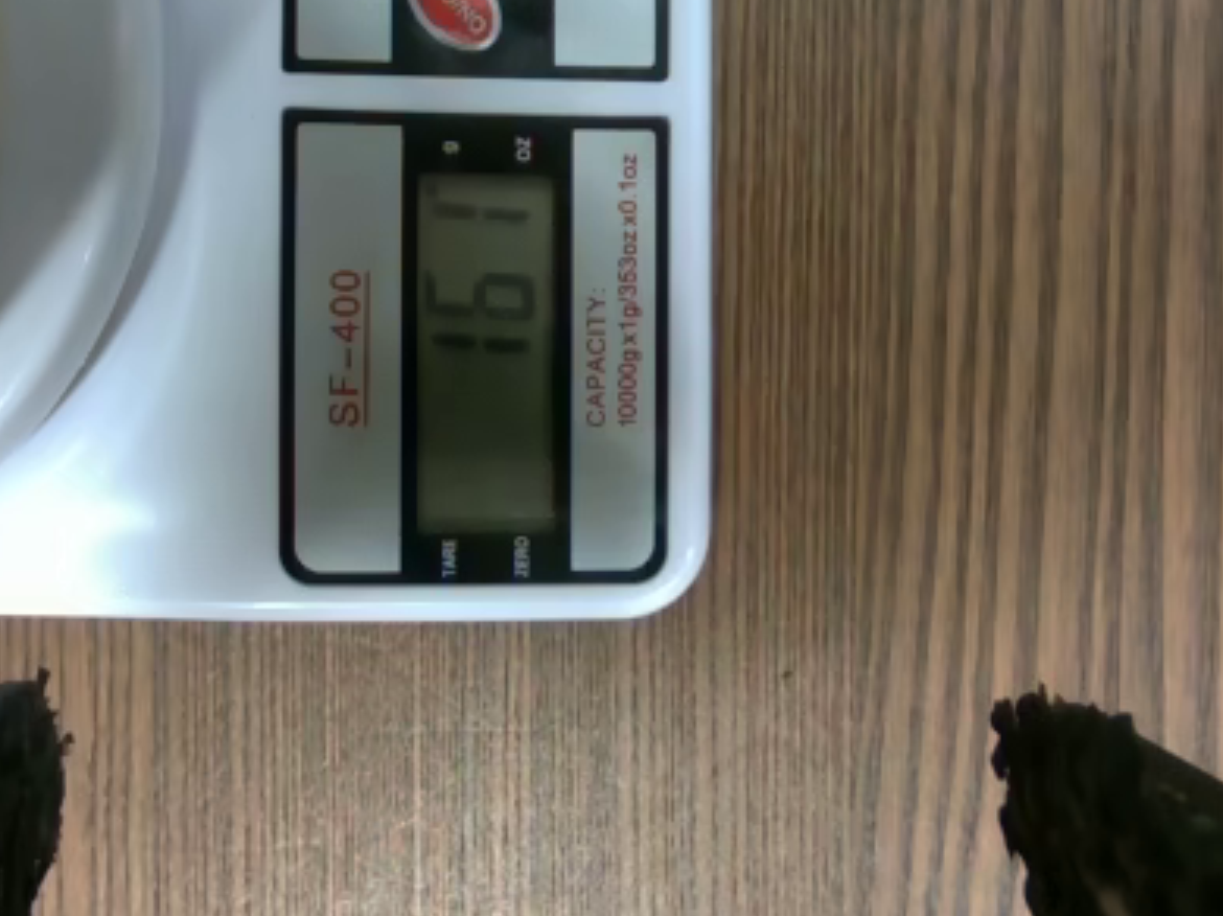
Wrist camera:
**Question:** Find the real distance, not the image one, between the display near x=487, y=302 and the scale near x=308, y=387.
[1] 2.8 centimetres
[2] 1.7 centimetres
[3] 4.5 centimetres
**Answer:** [1]

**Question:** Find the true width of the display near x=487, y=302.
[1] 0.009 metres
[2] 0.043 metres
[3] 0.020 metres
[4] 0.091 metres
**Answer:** [3]

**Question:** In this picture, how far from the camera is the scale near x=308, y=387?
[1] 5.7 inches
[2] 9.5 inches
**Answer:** [1]

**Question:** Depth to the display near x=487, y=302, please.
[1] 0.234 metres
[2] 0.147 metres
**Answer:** [2]

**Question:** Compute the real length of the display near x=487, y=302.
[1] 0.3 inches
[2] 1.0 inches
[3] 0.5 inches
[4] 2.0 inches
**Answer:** [4]

